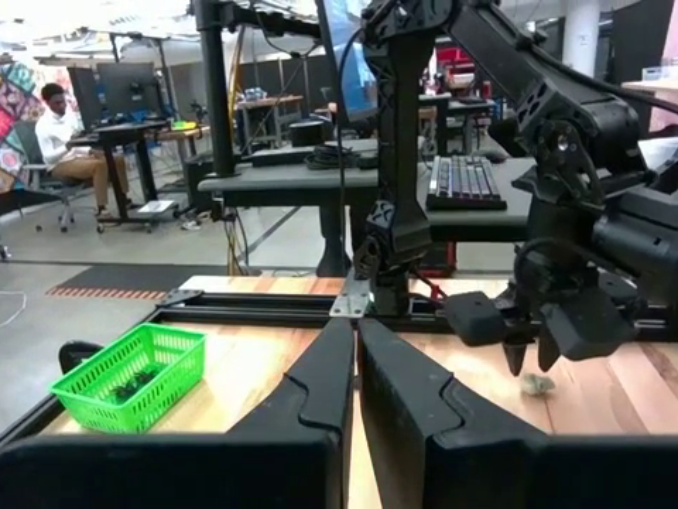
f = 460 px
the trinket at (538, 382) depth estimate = 50.0 centimeters.
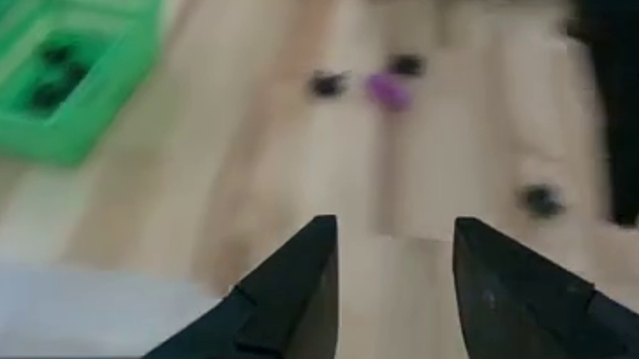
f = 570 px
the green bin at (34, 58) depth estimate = 43.3 centimeters.
